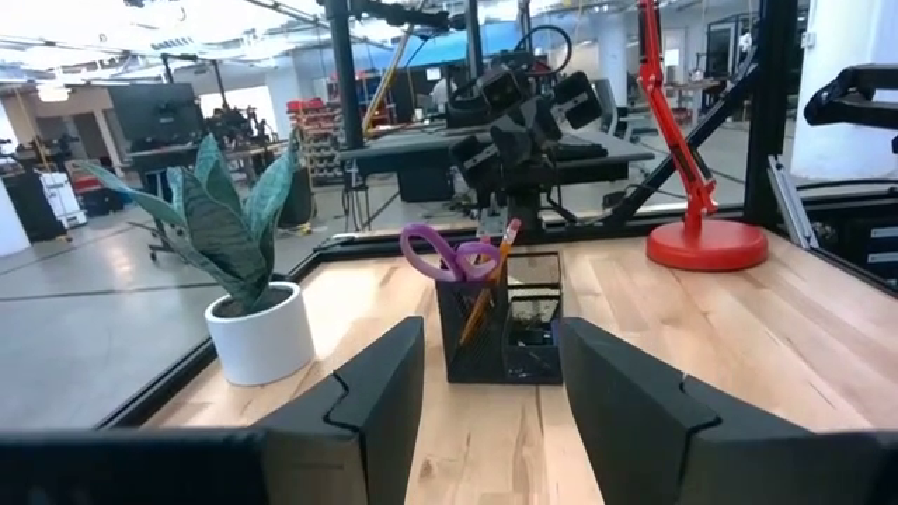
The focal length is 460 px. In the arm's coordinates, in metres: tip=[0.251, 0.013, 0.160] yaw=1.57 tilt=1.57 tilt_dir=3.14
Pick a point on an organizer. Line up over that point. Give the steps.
Organizer: at (507, 355)
Spot straight below the gripper: below the picture
Error right in the picture ~ 0.016 m
Error up in the picture ~ 0.244 m
Picture right, in the arm's axes = (cos(yaw), sin(yaw)) = (cos(1.57), sin(1.57)) = (0.001, 1.000)
Picture up, in the arm's axes = (-sin(yaw), cos(yaw)) = (-1.000, 0.001)
Move = error right * picture right + error up * picture up = 0.016 * (0.001, 1.000) + 0.244 * (-1.000, 0.001) = (-0.244, 0.016) m
New position = tip + move = (0.251, 0.013) + (-0.244, 0.016) = (0.007, 0.029) m
Length of the move = sqrt((-0.244)**2 + 0.016**2) = 0.245 m
Lined up to begin with (within 0.02 m)? 0.245 >= 0.02, so no
